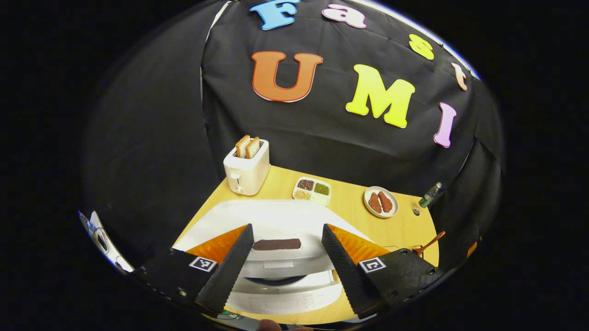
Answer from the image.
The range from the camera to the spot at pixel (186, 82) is 44.7 centimetres.
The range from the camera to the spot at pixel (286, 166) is 83.7 centimetres.
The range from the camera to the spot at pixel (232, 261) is 8.3 centimetres.
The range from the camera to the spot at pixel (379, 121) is 62.3 centimetres.
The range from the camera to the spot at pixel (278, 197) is 59.7 centimetres.
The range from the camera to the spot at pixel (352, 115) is 63.7 centimetres.
